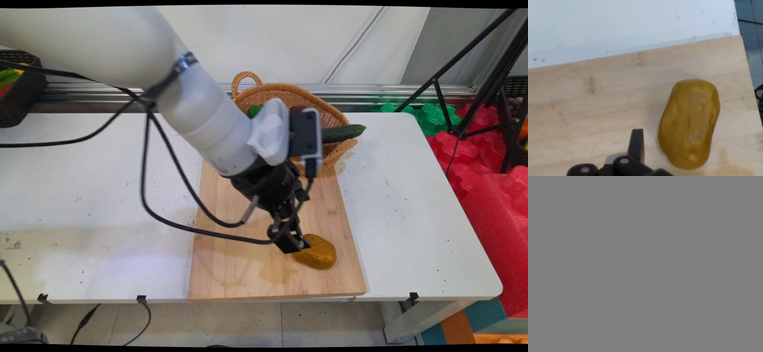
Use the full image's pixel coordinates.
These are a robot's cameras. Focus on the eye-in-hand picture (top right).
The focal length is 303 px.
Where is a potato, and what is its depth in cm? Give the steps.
Pixel: (690, 123)
Edges: (677, 167), (698, 79)
Apparent size = √((698 − 677)² + (167 − 79)²) = 90 px
Real size ≈ 9.3 cm
Distance = focal length × real size / apparent size = 303 × 9.3 / 90 = 31.3 cm
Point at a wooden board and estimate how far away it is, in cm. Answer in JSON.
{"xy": [582, 110], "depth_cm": 36.2}
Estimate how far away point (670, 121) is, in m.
0.305
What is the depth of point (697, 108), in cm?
30.2
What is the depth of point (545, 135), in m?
0.359
